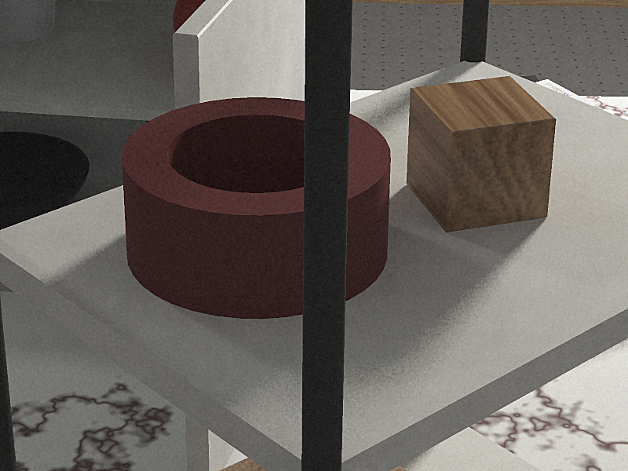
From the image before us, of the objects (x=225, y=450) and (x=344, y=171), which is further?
(x=225, y=450)

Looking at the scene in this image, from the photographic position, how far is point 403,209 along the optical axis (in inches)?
29.58

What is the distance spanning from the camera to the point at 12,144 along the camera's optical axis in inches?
52.33

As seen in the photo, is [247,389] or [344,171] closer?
[344,171]

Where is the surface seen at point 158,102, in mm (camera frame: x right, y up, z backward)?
(-106, 91, -1114)

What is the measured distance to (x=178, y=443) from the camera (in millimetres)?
1027

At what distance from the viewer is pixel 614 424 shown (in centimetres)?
105.0

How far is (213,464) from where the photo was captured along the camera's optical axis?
977 millimetres

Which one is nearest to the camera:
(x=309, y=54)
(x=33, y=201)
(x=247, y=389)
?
(x=309, y=54)

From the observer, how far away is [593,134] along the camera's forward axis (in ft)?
2.71

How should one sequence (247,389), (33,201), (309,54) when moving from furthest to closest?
1. (33,201)
2. (247,389)
3. (309,54)

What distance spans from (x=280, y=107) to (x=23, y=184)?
0.62m

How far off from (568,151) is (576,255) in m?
0.10

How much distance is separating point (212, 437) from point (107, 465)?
8.2 centimetres

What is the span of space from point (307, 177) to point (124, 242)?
222mm

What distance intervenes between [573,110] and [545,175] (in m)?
0.13

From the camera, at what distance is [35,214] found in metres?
1.23

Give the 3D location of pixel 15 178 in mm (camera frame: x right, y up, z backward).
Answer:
(-241, 46, -1318)

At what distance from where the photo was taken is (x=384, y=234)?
693 millimetres

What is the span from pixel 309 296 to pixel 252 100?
22.3 cm

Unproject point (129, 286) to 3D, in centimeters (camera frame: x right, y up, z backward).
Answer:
(-7.8, -2.1, -68.8)

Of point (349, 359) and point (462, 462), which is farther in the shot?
point (462, 462)

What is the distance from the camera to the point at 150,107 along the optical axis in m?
1.11
